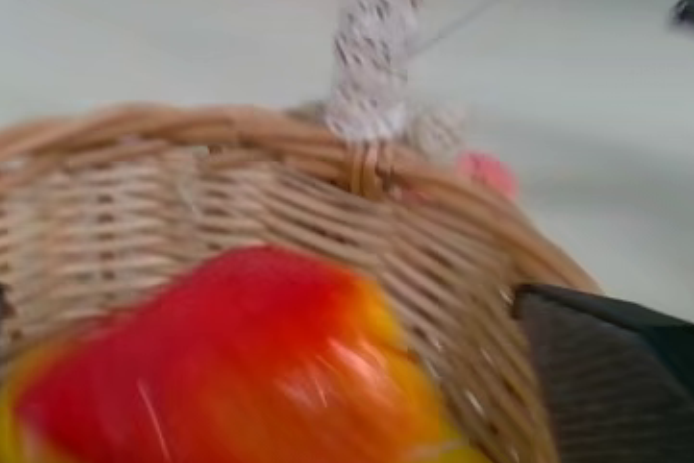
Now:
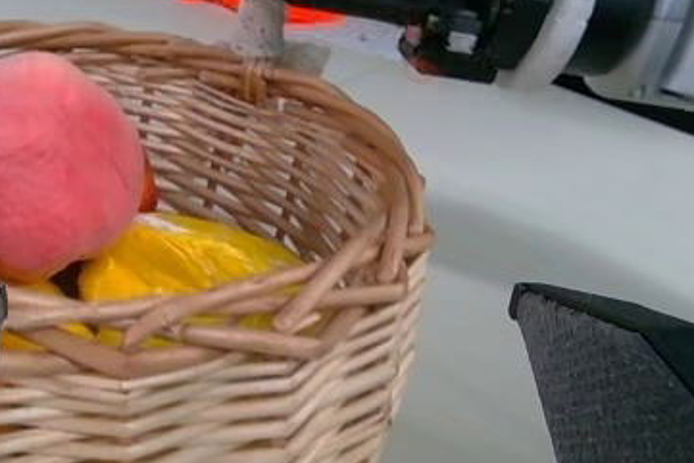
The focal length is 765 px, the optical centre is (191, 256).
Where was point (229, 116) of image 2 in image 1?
[330, 208]
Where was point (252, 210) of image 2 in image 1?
hidden
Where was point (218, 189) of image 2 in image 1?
hidden
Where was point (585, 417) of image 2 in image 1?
on the gripper
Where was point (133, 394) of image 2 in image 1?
out of view
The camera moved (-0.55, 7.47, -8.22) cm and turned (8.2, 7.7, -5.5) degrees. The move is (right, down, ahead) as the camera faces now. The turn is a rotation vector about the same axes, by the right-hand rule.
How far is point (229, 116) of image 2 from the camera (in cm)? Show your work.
Same point in image 1: (330, 208)
Lens distortion: small
Corrected for the turn = (330, 208) rotated by (-8.2, -7.7, 5.5) degrees = (225, 326)
Parallax in y = 326 - 116 = 210 px
Pixels from centre = 326 - 256 = 70 px
Depth = (focal length · move down - pixels from centre · move ahead) / parallax = (765 · 7.47 - 70 · (-8.22)) / 210 = (5714.55 - (-575.4)) / 210 = 6289.95 / 210 = 30.0 cm
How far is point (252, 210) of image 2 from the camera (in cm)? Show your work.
Same point in image 1: hidden, so can't triangulate
Estimated depth ≈ 29.5 cm
